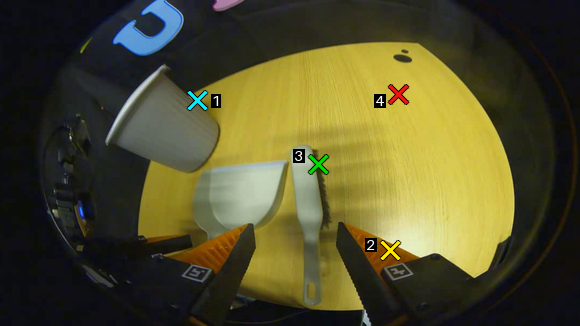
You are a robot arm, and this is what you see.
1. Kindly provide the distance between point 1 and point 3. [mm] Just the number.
552
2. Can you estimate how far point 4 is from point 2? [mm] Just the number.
347
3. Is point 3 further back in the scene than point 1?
no
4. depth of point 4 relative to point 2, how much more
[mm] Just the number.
198
